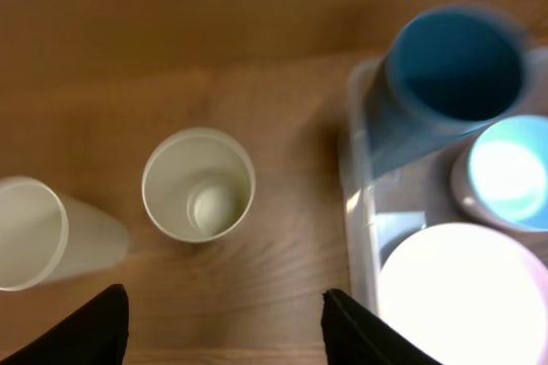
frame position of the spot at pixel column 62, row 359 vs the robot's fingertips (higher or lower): lower
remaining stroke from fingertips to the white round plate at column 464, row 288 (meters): 0.202
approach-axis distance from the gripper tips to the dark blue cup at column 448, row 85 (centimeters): 21.1
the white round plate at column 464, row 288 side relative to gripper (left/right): right
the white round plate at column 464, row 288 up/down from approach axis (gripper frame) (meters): 0.190 down
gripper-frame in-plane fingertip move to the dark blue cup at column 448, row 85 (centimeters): 18.4 right; 2.6 up
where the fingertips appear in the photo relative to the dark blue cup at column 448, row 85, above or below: below
